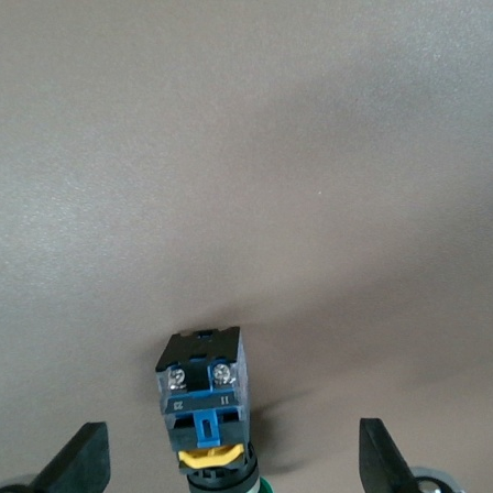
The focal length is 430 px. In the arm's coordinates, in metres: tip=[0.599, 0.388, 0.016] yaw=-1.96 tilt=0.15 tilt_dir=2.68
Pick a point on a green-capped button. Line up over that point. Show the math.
Green-capped button: at (208, 413)
Spot straight below the gripper: (236, 430)
Error right in the image ≈ -0.008 m
Error up in the image ≈ 0.017 m
Image right, in the arm's axes = (cos(yaw), sin(yaw)) = (cos(-1.96), sin(-1.96)) = (-0.379, -0.925)
Image up, in the arm's axes = (-sin(yaw), cos(yaw)) = (0.925, -0.379)
Move = error right × image right + error up × image up = -0.008 × (-0.379, -0.925) + 0.017 × (0.925, -0.379) = (0.019, 0.001) m
New position = tip + move = (0.599, 0.388) + (0.019, 0.001) = (0.618, 0.389) m
Distance to move = √(0.019² + 0.001²) = 0.019 m
Lined up before the move (within 0.02 m)? 0.019 < 0.02, so yes
